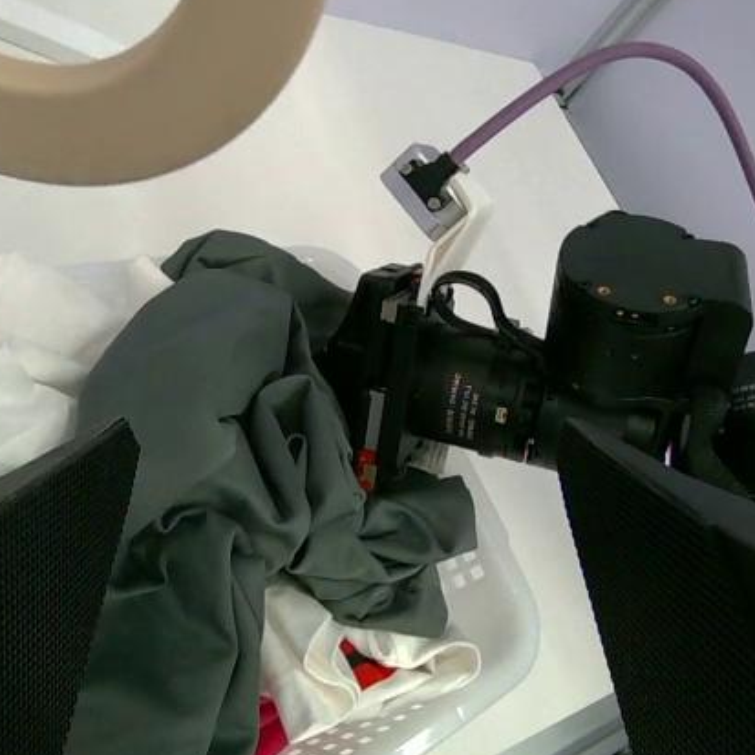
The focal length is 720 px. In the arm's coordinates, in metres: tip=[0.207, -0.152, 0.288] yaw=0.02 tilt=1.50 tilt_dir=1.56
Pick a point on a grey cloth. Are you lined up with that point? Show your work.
Grey cloth: pixel (249, 496)
Where the gripper would land, going straight down: (164, 610)
Error right in the picture ≈ 0.022 m
Error up in the picture ≈ 0.041 m
Picture right, in the arm's axes = (cos(yaw), sin(yaw)) = (cos(0.02), sin(0.02)) = (1.000, 0.020)
Picture up, in the arm's axes = (-sin(yaw), cos(yaw)) = (-0.020, 1.000)
Move = error right · picture right + error up · picture up = 0.022 · (1.000, 0.020) + 0.041 · (-0.020, 1.000) = (0.021, 0.041) m
Target = tip + move = (0.207, -0.152) + (0.021, 0.041) = (0.228, -0.111) m
Distance to move = √(0.021² + 0.041²) = 0.046 m
Lined up (within 0.02 m)? 0.046 ≥ 0.02, so no
